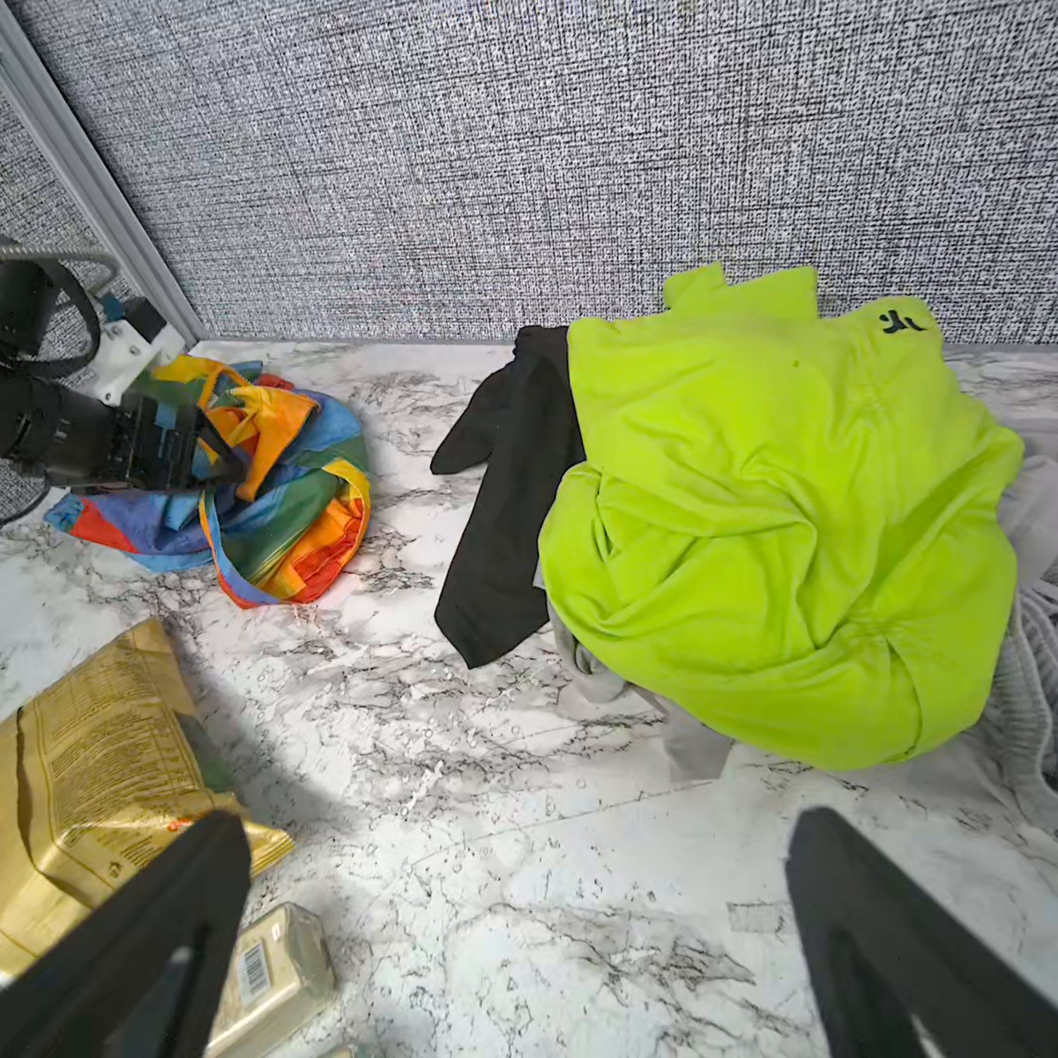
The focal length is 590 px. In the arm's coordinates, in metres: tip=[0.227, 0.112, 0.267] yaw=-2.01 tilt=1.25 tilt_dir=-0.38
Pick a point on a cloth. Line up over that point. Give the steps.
Cloth: at (777, 556)
Spot straight below the gripper: (626, 1033)
Offset right in the picture: about 0.110 m
Offset up in the picture: about 0.174 m
Picture right, in the arm's axes = (cos(yaw), sin(yaw)) = (cos(-2.01), sin(-2.01)) = (-0.425, -0.905)
Picture up, in the arm's axes = (-sin(yaw), cos(yaw)) = (0.905, -0.425)
Move = offset right * picture right + offset up * picture up = 0.110 * (-0.425, -0.905) + 0.174 * (0.905, -0.425) = (0.111, -0.173) m
Goal = tip + move = (0.227, 0.112) + (0.111, -0.173) = (0.338, -0.061) m
Length of the move = sqrt(0.111^2 + (-0.173)^2) = 0.206 m
Already lined up (within 0.02 m)? 0.206 >= 0.02, so no
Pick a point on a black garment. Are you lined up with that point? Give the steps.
Black garment: at (518, 428)
Spot straight below the gripper: (626, 1033)
Offset right in the picture: about -0.035 m
Offset up in the picture: about 0.350 m
Picture right, in the arm's axes = (cos(yaw), sin(yaw)) = (cos(-2.01), sin(-2.01)) = (-0.425, -0.905)
Picture up, in the arm's axes = (-sin(yaw), cos(yaw)) = (0.905, -0.425)
Move = offset right * picture right + offset up * picture up = -0.035 * (-0.425, -0.905) + 0.350 * (0.905, -0.425) = (0.332, -0.117) m
Goal = tip + move = (0.227, 0.112) + (0.332, -0.117) = (0.559, -0.005) m
Length of the move = sqrt(0.332^2 + (-0.117)^2) = 0.352 m
Lined up (within 0.02 m)? 0.352 >= 0.02, so no
